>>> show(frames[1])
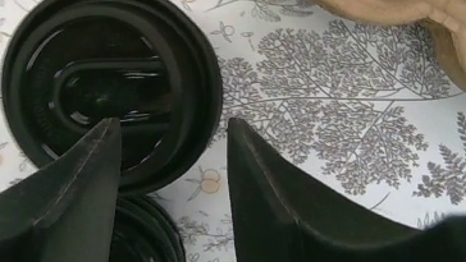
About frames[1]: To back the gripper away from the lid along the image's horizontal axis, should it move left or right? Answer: right
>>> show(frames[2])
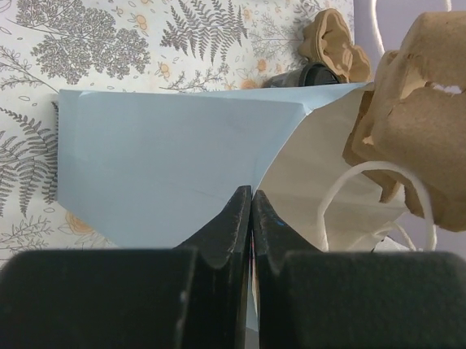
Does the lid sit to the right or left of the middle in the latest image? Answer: right
